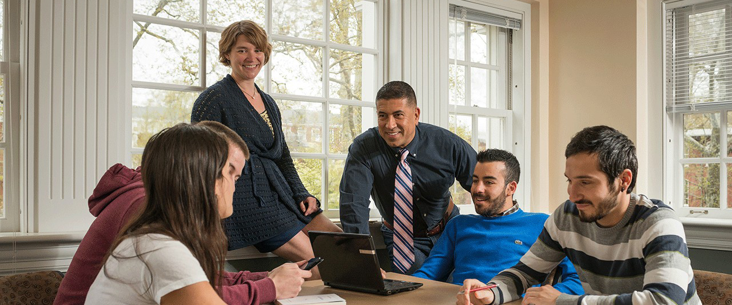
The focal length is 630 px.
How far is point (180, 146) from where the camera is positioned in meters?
1.30

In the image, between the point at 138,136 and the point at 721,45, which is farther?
the point at 721,45

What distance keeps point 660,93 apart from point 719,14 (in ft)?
1.88

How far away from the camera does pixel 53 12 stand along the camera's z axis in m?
2.74

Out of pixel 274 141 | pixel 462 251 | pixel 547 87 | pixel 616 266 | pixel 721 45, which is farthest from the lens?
pixel 547 87

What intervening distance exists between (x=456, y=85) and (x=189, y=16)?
1.87m

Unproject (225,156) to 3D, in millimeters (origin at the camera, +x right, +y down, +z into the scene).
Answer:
(-302, 9, 1354)

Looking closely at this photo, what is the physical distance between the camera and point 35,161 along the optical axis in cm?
273

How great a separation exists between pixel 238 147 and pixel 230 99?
124 centimetres

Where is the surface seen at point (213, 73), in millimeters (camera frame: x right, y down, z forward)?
(-792, -407, 3277)

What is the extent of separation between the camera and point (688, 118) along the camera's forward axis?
4012 mm

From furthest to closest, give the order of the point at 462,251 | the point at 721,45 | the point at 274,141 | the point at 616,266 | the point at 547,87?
1. the point at 547,87
2. the point at 721,45
3. the point at 274,141
4. the point at 462,251
5. the point at 616,266

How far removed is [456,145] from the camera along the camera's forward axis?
10.7 ft

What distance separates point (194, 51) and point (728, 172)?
3.19 m

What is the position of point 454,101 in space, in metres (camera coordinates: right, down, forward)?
(0.60, -0.34, 4.27)

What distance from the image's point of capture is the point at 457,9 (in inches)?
166

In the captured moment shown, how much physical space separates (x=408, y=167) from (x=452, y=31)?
146 cm

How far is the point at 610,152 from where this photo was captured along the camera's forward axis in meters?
1.69

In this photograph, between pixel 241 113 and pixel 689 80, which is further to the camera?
pixel 689 80

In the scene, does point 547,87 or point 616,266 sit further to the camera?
point 547,87

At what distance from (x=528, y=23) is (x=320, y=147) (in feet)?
6.31

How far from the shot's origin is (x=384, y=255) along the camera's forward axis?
3.84 m

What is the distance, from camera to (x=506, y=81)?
15.1ft
